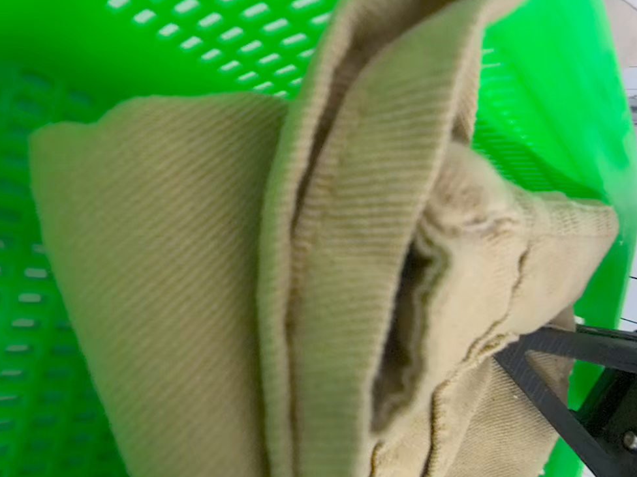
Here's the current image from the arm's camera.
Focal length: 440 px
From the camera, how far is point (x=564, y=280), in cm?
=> 17.4
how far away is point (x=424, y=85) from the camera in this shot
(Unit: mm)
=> 69
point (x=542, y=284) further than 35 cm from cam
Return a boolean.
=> false
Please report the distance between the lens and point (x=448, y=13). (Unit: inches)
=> 2.8
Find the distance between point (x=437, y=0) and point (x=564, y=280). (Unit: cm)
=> 12.4
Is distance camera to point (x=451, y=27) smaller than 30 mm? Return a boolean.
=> false
